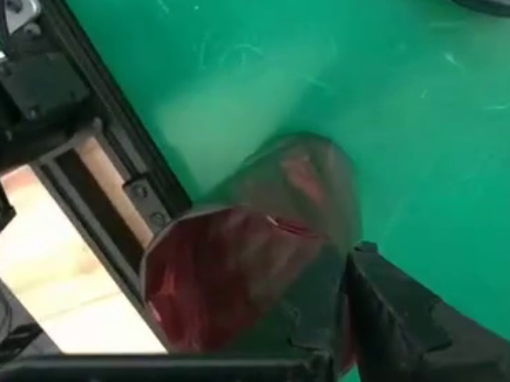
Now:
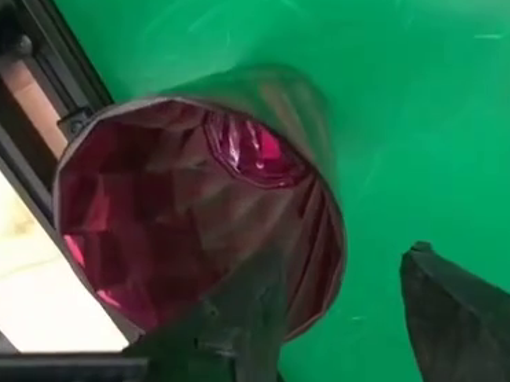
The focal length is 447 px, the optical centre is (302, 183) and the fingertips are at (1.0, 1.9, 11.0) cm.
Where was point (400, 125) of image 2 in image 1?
[418, 179]
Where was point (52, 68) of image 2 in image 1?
[117, 140]
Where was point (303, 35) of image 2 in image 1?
[329, 107]
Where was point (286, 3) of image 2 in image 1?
[314, 82]
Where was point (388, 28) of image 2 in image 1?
[405, 101]
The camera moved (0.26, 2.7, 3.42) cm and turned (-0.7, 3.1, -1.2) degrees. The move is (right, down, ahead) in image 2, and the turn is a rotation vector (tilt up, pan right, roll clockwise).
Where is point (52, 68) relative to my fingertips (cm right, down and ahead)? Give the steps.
Same point in image 1: (117, 140)
Lens distortion: small
Corrected for the turn = (117, 140) rotated by (0.7, -3.1, 1.2) degrees = (89, 129)
Shift in y = 129 − 68 = 61 px
Pixels from centre = 129 − 183 = -54 px
Depth = (focal length × move down − pixels from centre × move ahead) ÷ shift = (447 × 2.7 − (-54) × 3.42) ÷ 61 = (1206.9 − (-184.68)) ÷ 61 = 1391.58 ÷ 61 = 22.8 cm
Right of the camera ≈ -12.9 cm
Down from the camera ≈ -5.9 cm
From the fingertips = (right, down, depth) − fingertips = (-12.9, -5.9, 22.8) − (1.0, 1.9, 11.0) = (-13.9, -7.8, 11.8) cm
Would closing now pinch that exact spot? no
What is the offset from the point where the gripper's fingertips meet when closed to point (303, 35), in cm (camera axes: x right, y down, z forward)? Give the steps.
Same point in image 1: (329, 107)
Lens distortion: small
Corrected for the turn = (329, 107) rotated by (0.7, -3.1, 1.2) degrees = (306, 102)
Shift in y = 102 − 35 = 67 px
Pixels from centre = 102 − 183 = -81 px
Depth = (focal length × move down − pixels from centre × move ahead) ÷ shift = (447 × 2.7 − (-81) × 3.42) ÷ 67 = (1206.9 − (-277.02)) ÷ 67 = 1483.92 ÷ 67 = 22.1 cm
Right of the camera = (x − centre x) × depth ÷ focal length = (303 − 302) × 22.1 ÷ 447 = 0.0 cm
Down from the camera = (y − centre y) × depth ÷ focal length = (35 − 183) × 22.1 ÷ 447 = -7.3 cm
From the fingertips = (right, down, depth) − fingertips = (0.0, -7.3, 22.1) − (1.0, 1.9, 11.0) = (-1.0, -9.2, 11.1) cm
Would closing now pinch that exact spot? no
